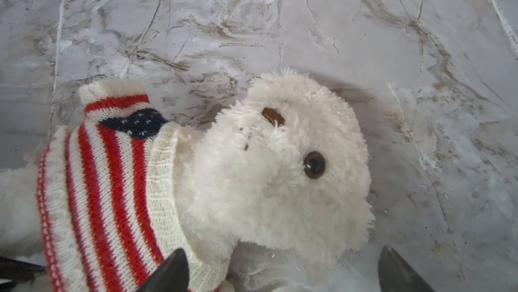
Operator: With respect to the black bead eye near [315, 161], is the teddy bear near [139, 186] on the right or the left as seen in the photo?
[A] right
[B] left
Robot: [B] left
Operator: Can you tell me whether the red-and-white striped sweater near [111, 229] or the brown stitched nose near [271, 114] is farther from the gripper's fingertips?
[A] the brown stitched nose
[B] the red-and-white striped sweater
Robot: [B] the red-and-white striped sweater
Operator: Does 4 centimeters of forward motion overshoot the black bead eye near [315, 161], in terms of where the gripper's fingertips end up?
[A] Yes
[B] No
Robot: [B] No
